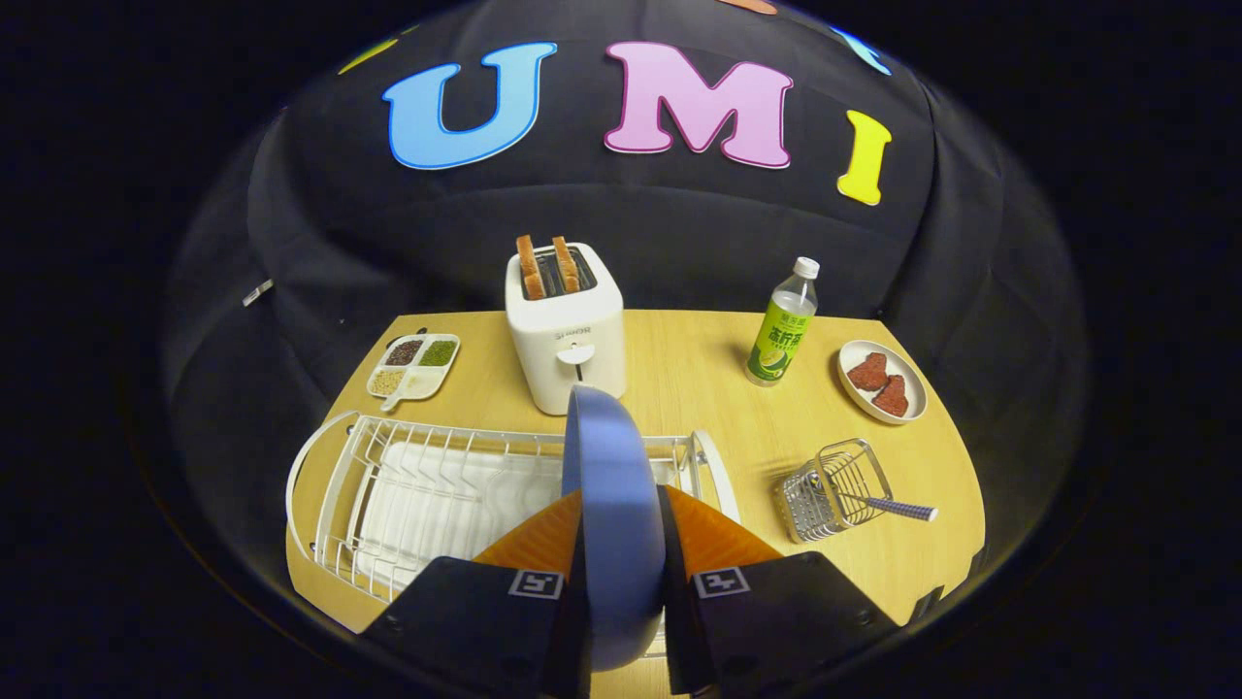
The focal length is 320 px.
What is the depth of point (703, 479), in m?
0.341
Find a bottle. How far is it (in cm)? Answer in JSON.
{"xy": [791, 307], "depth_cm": 35.6}
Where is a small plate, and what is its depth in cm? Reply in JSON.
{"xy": [860, 348], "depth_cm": 50.2}
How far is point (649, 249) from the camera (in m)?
0.559
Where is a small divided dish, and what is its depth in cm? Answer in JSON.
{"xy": [415, 377], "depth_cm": 42.4}
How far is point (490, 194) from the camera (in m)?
0.434
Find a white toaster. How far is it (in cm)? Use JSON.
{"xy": [567, 326], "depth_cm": 30.7}
